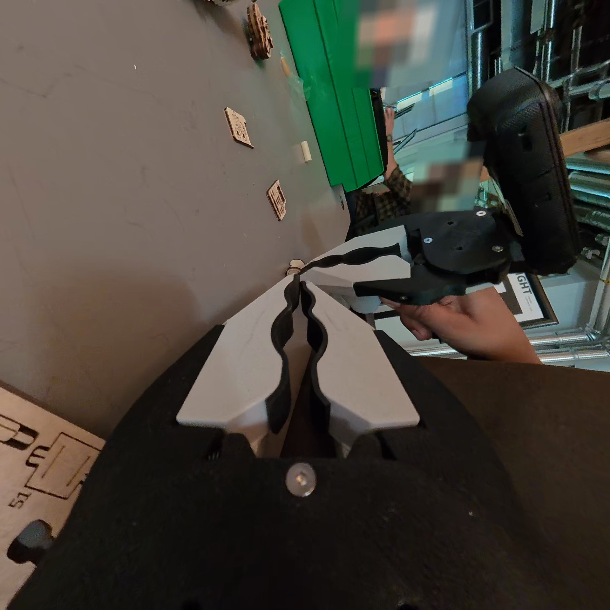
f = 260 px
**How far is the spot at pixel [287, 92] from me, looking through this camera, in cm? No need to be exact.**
Roughly 34 centimeters.

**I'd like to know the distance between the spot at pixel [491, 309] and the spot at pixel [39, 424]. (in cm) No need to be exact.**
It's about 25 centimeters.

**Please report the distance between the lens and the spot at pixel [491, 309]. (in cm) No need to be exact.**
The spot at pixel [491, 309] sits about 20 centimeters away.

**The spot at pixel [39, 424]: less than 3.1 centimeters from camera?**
Nope.

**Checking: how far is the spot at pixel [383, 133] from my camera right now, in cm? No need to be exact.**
The camera is 150 centimeters from the spot at pixel [383, 133].

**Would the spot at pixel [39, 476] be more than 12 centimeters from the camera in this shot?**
Nope.

